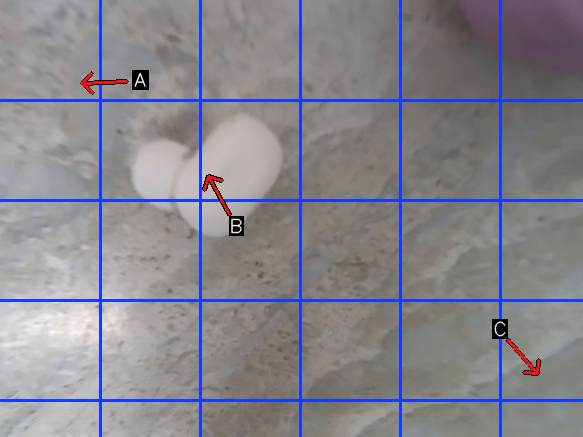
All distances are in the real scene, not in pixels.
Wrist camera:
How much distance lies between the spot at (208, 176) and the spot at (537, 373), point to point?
9.3 centimeters
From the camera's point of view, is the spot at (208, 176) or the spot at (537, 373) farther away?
The spot at (537, 373)
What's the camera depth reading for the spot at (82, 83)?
7.7 centimeters
